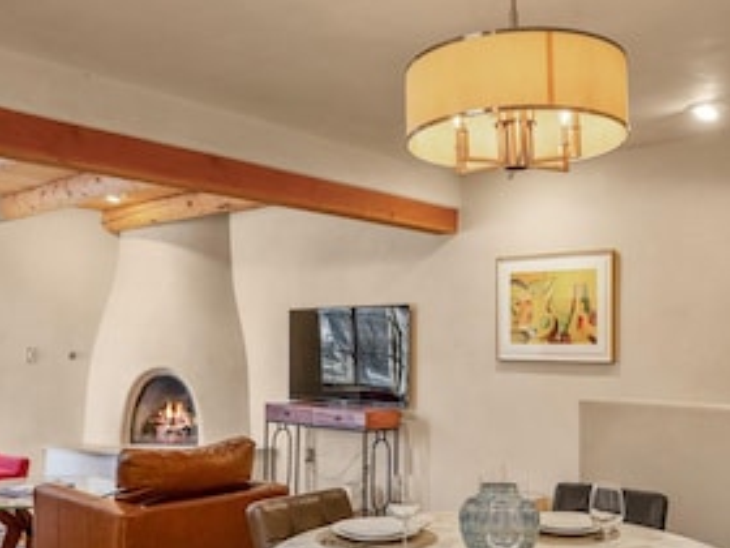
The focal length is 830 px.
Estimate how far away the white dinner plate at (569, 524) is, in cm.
264.6
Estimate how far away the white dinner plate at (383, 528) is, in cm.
254.5
